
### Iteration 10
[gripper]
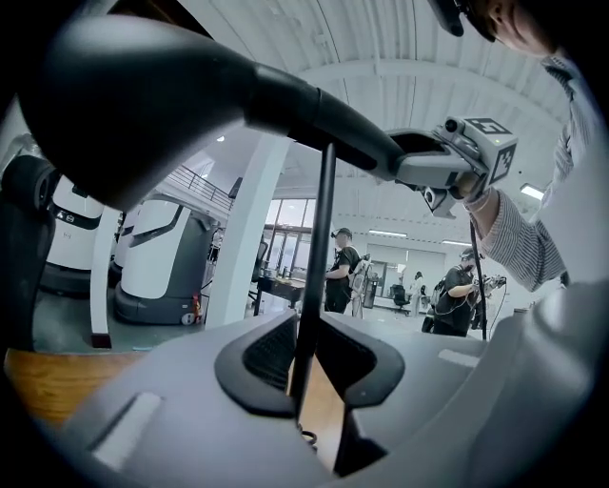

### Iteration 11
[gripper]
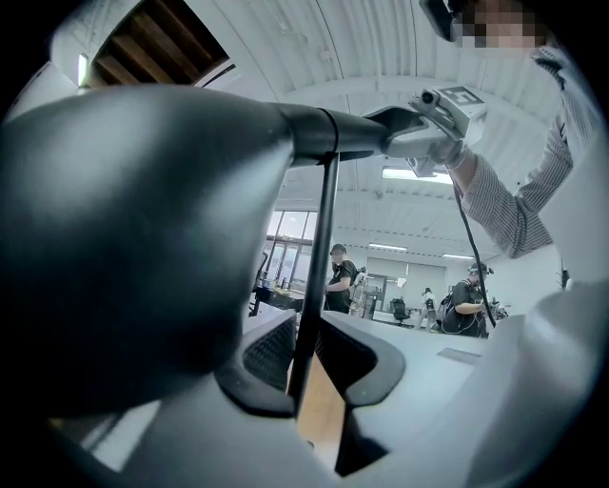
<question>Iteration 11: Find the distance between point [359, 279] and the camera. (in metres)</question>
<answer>1.55</answer>
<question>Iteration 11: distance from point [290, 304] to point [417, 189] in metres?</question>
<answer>2.80</answer>
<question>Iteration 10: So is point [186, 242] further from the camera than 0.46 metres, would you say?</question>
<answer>Yep</answer>
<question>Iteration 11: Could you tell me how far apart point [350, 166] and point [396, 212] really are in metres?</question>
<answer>1.65</answer>
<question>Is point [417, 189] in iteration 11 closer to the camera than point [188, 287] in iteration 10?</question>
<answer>Nope</answer>
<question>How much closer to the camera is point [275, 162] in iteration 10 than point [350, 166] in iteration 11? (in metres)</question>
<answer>0.91</answer>
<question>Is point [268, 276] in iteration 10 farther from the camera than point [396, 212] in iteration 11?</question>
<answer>Nope</answer>
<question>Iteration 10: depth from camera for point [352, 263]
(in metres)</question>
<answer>1.55</answer>
